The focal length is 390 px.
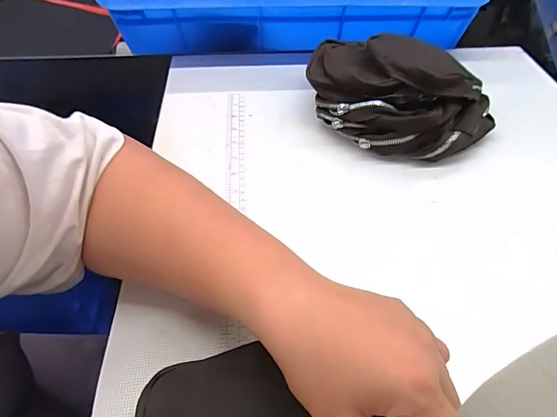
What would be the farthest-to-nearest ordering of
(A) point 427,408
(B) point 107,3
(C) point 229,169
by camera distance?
(B) point 107,3 → (C) point 229,169 → (A) point 427,408

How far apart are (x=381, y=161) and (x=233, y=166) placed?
15.6 cm

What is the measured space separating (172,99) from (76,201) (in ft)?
0.869

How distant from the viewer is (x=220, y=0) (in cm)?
50.6

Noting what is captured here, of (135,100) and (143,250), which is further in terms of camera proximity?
(135,100)

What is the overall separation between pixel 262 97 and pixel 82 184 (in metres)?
0.281

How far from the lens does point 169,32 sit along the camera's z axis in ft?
1.797

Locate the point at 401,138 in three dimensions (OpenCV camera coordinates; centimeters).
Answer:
(12.6, -7.1, 39.2)

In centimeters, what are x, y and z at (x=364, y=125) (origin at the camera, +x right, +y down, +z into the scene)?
(9.2, -8.9, 41.3)

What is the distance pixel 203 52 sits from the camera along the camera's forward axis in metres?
0.577

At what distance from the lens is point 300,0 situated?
0.507 meters

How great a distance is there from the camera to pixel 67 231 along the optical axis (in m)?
0.273

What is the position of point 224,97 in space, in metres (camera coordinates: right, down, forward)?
(-0.066, -0.139, 0.500)

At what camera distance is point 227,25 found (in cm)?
53.9

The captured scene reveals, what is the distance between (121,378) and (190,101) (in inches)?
13.16

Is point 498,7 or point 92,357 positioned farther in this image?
point 498,7

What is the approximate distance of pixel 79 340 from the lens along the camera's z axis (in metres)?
0.470

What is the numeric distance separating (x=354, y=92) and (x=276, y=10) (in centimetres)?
19.2

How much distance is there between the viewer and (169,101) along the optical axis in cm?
50.2

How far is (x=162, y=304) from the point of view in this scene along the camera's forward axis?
1.018 ft

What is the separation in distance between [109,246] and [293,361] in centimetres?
16.5

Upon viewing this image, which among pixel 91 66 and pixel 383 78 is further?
pixel 91 66

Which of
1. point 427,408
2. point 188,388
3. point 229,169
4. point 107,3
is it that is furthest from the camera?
point 107,3
